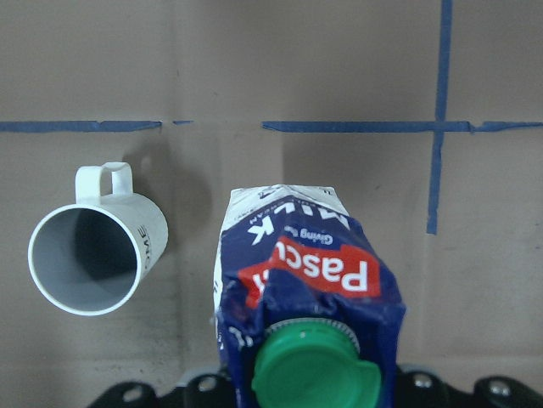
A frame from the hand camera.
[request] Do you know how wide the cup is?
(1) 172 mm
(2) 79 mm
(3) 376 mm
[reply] (2) 79 mm
